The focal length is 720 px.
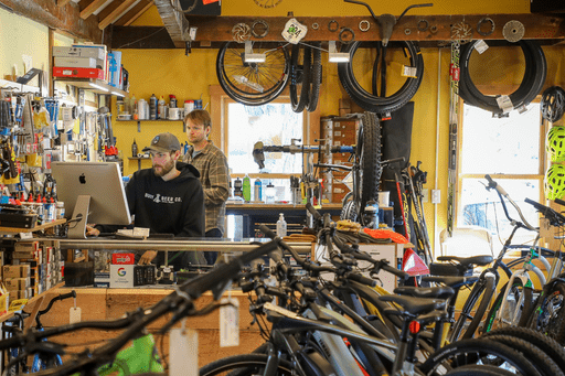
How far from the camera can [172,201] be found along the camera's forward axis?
17.6 ft

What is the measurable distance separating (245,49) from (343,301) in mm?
5118

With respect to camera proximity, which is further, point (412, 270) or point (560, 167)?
point (560, 167)

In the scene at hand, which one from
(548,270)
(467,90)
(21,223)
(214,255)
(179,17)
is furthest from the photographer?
(467,90)

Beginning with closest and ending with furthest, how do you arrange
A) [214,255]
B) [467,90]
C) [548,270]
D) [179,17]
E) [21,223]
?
[21,223]
[214,255]
[548,270]
[179,17]
[467,90]

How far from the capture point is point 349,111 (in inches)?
369

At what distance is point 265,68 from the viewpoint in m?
9.54

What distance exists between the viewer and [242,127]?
963 cm

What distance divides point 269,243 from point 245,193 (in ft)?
22.8

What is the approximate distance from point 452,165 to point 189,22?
148 inches

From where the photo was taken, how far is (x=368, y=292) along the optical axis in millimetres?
2899

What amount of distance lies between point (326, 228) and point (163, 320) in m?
1.09

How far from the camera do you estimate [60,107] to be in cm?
649

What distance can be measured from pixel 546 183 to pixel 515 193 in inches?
20.4

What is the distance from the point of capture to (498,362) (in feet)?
11.5

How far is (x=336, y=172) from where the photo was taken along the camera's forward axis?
9296 mm

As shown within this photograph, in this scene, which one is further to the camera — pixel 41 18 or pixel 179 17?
pixel 179 17

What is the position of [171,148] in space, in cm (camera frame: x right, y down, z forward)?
(-81, -29, 523)

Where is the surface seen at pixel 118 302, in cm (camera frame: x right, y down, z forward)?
(-95, 67, 412)

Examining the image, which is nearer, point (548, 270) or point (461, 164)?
point (548, 270)

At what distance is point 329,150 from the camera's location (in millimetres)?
6105

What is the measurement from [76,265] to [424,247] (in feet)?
15.9

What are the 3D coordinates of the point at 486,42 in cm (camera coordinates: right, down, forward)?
(251, -180, 932)
